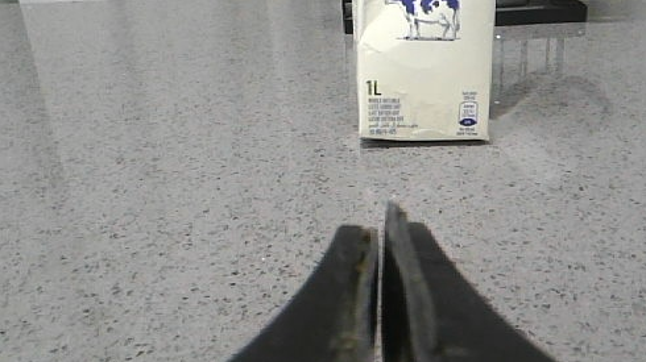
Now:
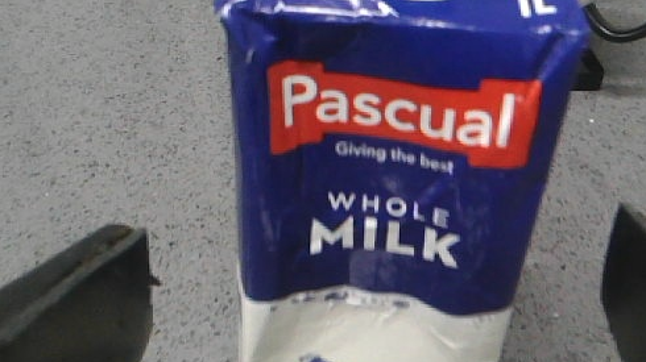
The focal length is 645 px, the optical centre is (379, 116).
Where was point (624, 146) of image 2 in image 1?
[602, 39]
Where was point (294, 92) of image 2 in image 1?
out of view
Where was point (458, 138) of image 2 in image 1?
out of view
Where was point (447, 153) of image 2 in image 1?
out of view
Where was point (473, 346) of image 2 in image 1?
out of view
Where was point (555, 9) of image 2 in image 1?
out of view
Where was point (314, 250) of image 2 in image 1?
out of view
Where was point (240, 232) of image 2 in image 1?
out of view
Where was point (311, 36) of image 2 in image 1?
out of view
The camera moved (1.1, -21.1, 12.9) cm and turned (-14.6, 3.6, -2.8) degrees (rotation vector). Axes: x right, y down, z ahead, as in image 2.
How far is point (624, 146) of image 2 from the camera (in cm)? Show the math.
Match in image 1: (602, 39)
Lens distortion: small
Without the rotation = (602, 39) rotated by (14.6, -3.6, 2.8) degrees = (578, -122)
Parallax in y = -122 - 146 = -268 px
Pixels from centre = -122 - 116 = -238 px
Depth = (focal length * move down - pixels from centre * move ahead) / parallax = (645 * (-21.1) - (-238) * 12.9) / (-268) = (-13609.5 - (-3070.2)) / (-268) = -10539.3 / (-268) = 39.3 cm
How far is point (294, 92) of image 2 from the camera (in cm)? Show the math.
Match in image 1: out of view, so can't triangulate
Estimated depth ≈ 12.9 cm
